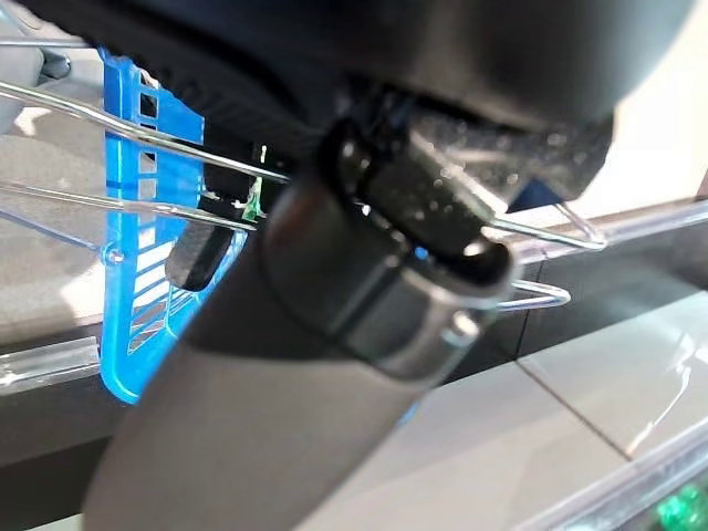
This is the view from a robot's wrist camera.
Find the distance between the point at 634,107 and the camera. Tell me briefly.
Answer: Looking through the camera, the point at 634,107 is about 70.5 cm away.
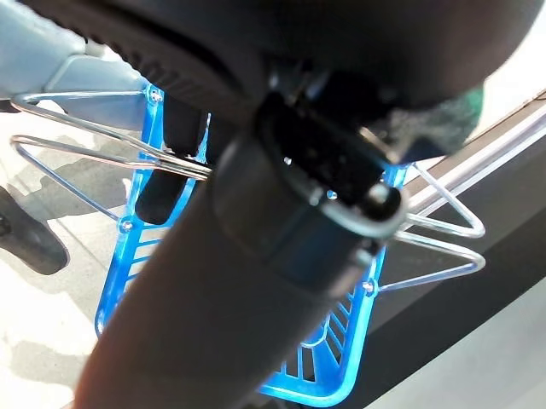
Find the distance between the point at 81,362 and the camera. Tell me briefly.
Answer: Looking through the camera, the point at 81,362 is about 47.3 cm away.
